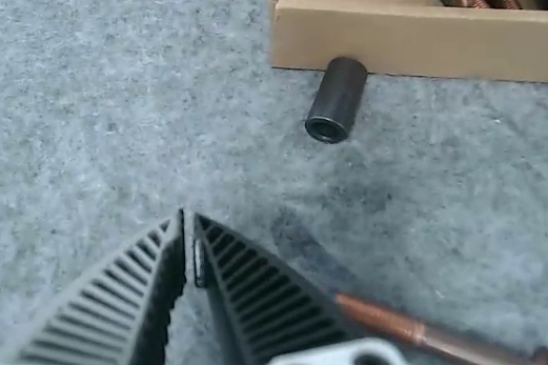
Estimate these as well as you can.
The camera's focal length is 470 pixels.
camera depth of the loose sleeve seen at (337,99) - 19.0 cm.
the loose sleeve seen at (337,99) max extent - 3.8 cm.
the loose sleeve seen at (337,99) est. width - 1.8 cm.
